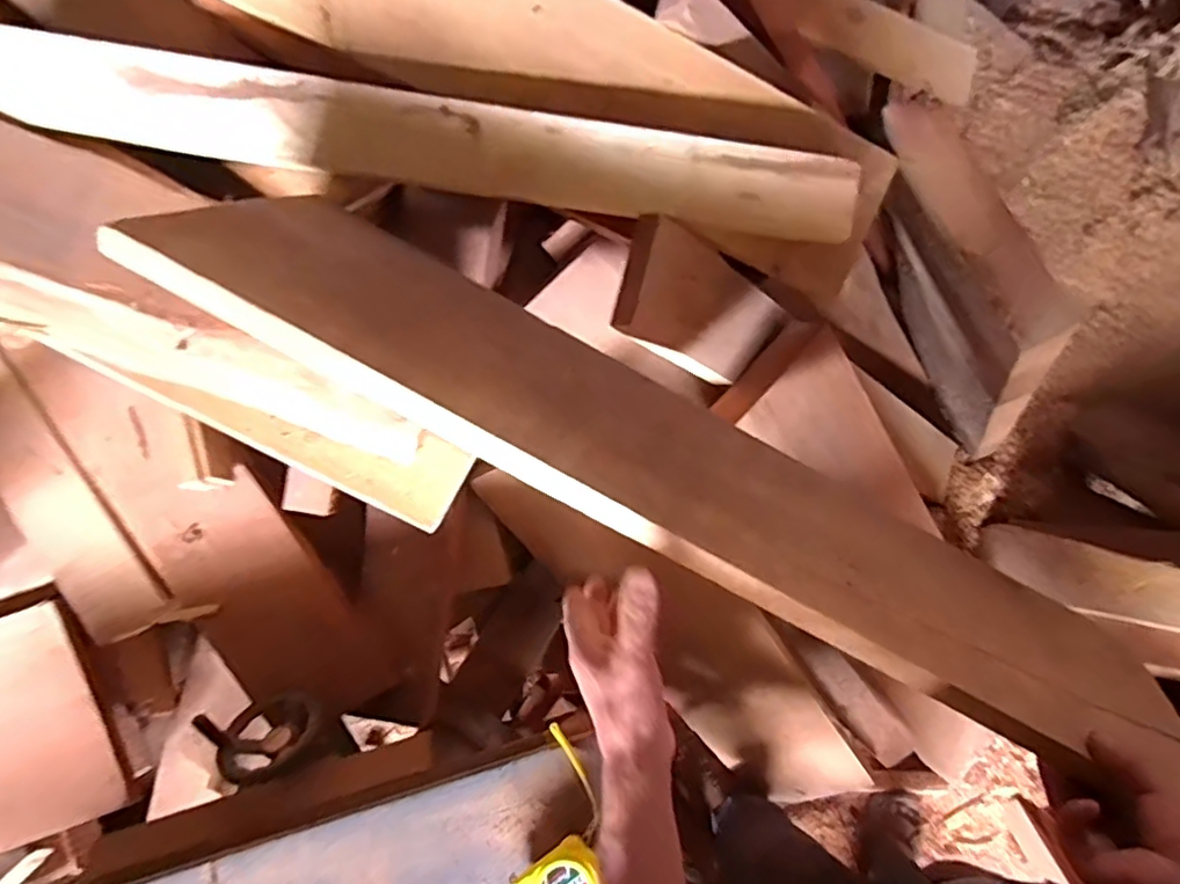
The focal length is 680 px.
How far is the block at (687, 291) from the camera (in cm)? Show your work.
Edges: (630, 245), (777, 331)
Real size ≈ 20.0 cm
Size in pixels = √((777 - 630)² + (331 - 245)²) = 170 px
Distance = focal length · real size / size in pixels = 680 · 20.0 / 170 = 80.0 cm
